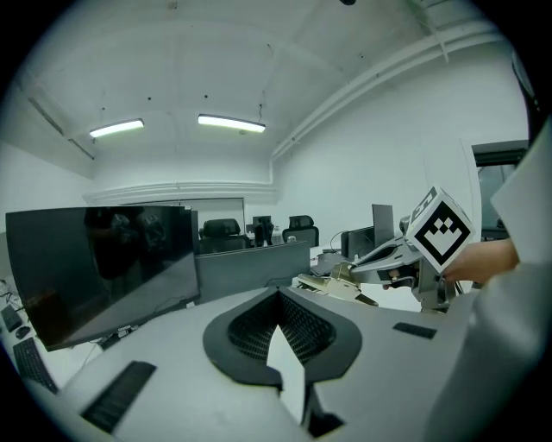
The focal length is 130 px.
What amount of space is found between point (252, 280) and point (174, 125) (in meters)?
3.599

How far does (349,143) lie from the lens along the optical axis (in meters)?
1.782

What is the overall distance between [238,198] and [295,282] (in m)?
3.451

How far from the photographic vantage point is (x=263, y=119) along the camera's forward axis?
2.519 m

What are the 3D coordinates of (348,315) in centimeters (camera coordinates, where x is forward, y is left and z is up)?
(6.0, -4.2, -5.4)

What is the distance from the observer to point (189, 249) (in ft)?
1.409

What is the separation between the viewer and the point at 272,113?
7.752 ft

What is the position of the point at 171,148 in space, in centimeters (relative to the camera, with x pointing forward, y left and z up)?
(249.1, 261.1, 182.7)

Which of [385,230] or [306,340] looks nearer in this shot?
[306,340]

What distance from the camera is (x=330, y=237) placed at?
230.5 centimetres

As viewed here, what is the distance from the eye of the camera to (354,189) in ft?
6.009

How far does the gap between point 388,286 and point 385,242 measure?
1.222 meters

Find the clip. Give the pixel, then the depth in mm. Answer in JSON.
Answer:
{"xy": [345, 279], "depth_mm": 202}

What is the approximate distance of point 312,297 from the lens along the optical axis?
8.9 centimetres

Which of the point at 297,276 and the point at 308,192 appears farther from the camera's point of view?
the point at 308,192

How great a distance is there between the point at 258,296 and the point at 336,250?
1.365m

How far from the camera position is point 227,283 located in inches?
21.81

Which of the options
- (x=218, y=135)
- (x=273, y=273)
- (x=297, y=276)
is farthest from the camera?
(x=218, y=135)
